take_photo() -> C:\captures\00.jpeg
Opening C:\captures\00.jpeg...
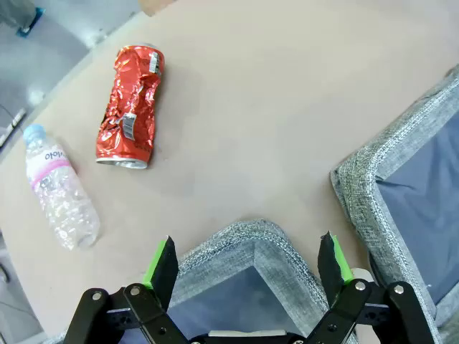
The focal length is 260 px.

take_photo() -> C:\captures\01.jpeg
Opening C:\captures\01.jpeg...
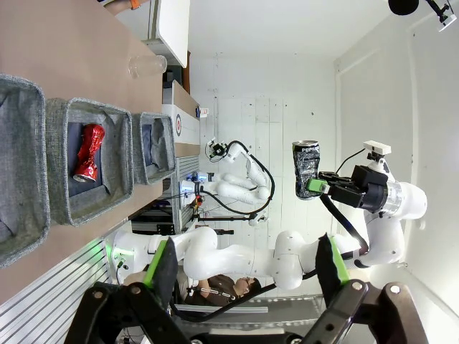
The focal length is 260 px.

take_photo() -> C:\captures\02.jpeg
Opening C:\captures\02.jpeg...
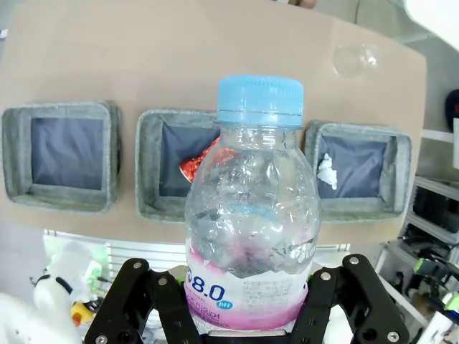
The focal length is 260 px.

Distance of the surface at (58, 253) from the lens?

66.5 centimetres

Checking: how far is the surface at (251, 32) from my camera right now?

51.7 centimetres

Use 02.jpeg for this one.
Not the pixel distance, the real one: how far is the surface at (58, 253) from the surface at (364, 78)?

101.6 centimetres

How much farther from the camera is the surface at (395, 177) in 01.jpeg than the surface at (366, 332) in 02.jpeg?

214.0 centimetres

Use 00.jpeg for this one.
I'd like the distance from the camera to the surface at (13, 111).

141.3 centimetres

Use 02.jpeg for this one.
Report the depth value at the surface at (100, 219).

56.6 centimetres

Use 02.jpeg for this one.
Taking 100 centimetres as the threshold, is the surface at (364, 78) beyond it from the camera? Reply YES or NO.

NO

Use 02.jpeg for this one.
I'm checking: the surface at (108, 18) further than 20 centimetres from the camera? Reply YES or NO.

YES

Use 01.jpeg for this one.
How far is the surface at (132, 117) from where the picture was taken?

70.2 centimetres

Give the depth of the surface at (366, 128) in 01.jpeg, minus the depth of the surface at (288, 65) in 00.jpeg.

253.3 centimetres

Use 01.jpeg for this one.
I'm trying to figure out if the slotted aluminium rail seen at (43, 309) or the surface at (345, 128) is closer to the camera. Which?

The slotted aluminium rail seen at (43, 309)

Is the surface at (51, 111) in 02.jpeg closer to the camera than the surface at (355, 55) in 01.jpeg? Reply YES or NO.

YES

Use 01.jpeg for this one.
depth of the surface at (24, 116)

28.1 centimetres

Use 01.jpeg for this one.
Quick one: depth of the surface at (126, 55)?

70.5 centimetres

